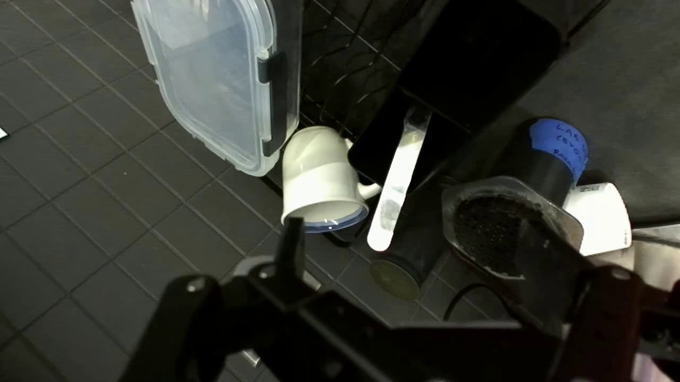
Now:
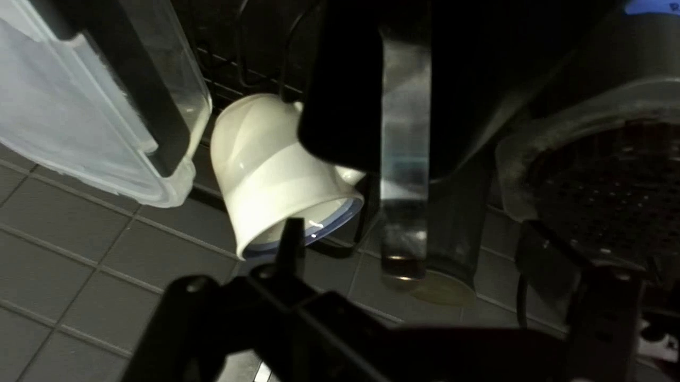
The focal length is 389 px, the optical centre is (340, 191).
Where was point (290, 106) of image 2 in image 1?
[342, 140]
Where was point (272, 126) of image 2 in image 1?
[329, 148]
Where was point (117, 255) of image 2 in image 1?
[198, 199]
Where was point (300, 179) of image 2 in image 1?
[335, 183]
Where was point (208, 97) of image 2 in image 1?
[297, 120]
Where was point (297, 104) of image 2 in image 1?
[346, 139]
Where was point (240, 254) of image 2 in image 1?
[282, 220]
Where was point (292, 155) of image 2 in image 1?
[334, 168]
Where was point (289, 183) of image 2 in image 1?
[328, 183]
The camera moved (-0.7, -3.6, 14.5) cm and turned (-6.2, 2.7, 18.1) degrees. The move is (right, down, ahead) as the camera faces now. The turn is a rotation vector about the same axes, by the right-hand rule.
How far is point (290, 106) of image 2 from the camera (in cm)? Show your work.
Match in image 1: (342, 140)
Lens distortion: small
Corrected for the turn = (342, 140) rotated by (6.2, -2.7, -18.1) degrees = (301, 102)
Disparity in x = 301 - 290 = 11 px
Pixels from centre = 301 - 340 = -39 px
Depth = (focal length × move right - pixels from centre × move ahead) / disparity = (389 × (-0.7) - (-39) × 14.5) / 11 = (-272.3 - (-565.5)) / 11 = 293.2 / 11 = 26.7 cm
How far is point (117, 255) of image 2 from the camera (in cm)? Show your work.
Match in image 1: (198, 199)
Lens distortion: small
Corrected for the turn = (198, 199) rotated by (6.2, -2.7, -18.1) degrees = (181, 205)
Disparity in x = 181 - 117 = 64 px
Pixels from centre = 181 - 340 = -159 px
Depth = (focal length × move right - pixels from centre × move ahead) / disparity = (389 × (-0.7) - (-159) × 14.5) / 64 = (-272.3 - (-2305.5)) / 64 = 2033.2 / 64 = 31.8 cm
